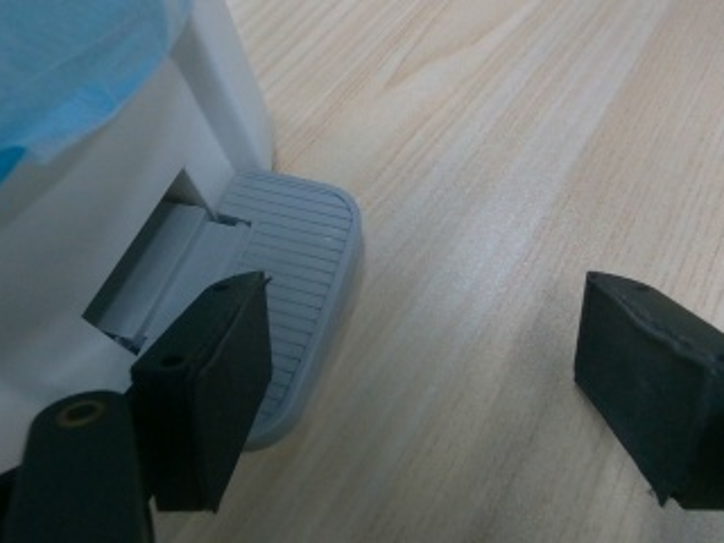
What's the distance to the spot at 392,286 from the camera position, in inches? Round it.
Approximately 5in.
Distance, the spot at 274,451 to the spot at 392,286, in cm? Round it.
I'd say 5cm.
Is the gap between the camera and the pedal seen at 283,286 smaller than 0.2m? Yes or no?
yes
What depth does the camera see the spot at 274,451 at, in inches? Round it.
Close to 4in.
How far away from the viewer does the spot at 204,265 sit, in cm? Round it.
Looks like 13cm.
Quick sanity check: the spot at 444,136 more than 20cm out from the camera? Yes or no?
no
